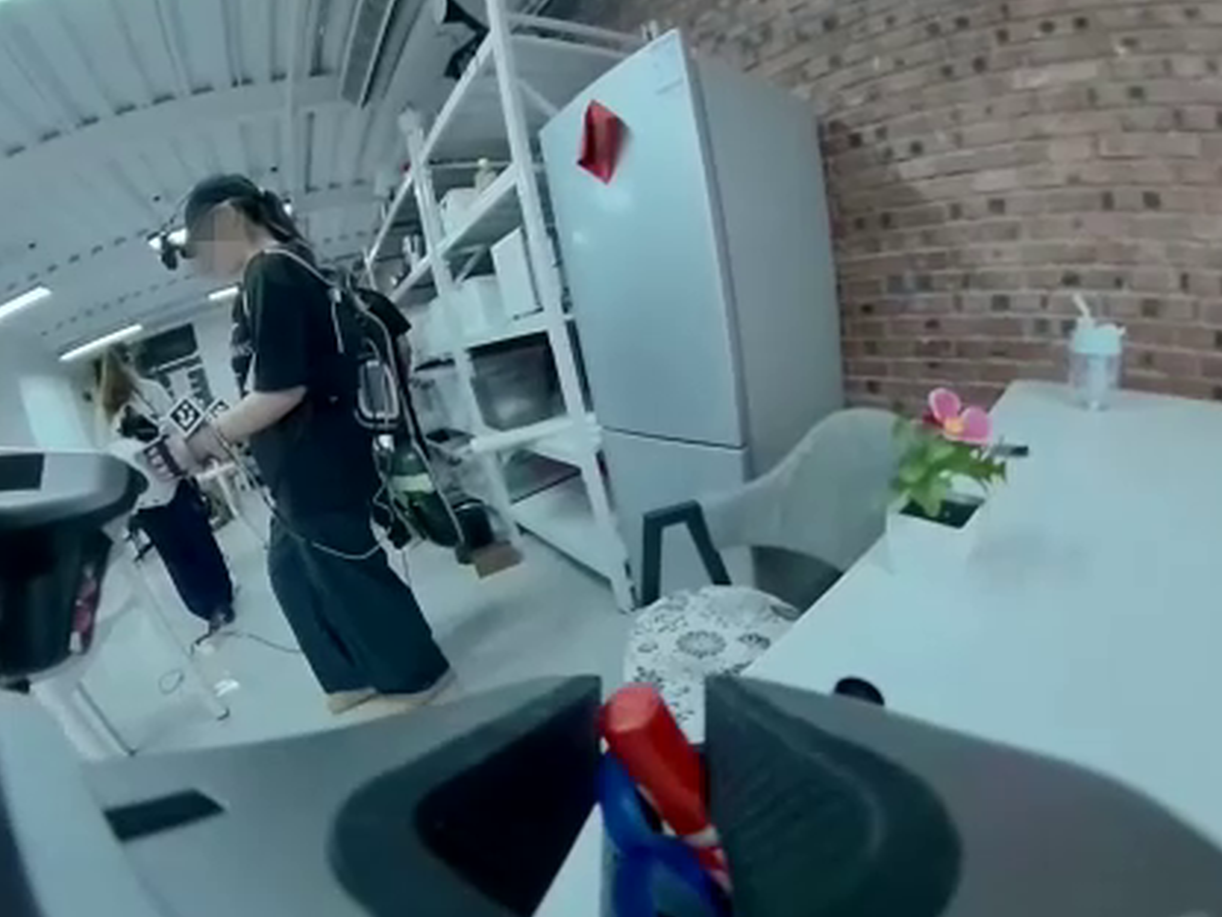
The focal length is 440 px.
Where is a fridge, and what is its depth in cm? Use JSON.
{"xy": [694, 257], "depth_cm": 83.7}
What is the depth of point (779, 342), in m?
0.982
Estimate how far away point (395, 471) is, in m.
1.108
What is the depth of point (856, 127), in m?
1.007
